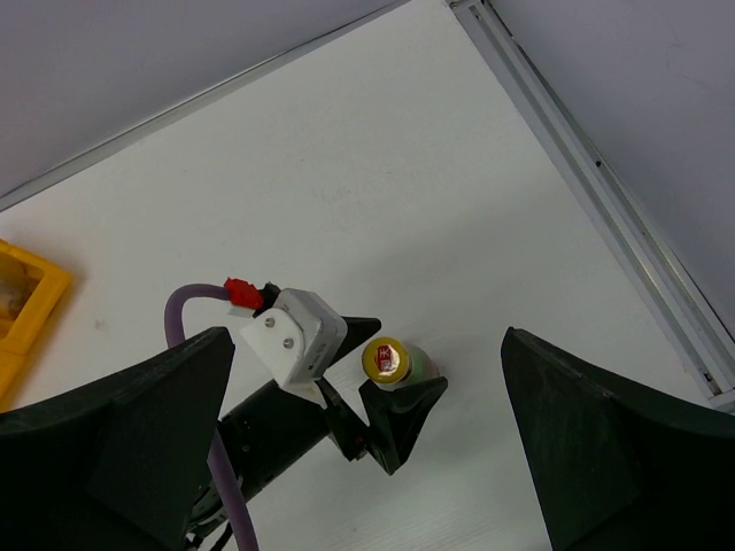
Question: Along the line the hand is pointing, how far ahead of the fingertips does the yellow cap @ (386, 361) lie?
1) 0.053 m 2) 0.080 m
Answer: 2

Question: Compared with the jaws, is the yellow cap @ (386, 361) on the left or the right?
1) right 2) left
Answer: 1

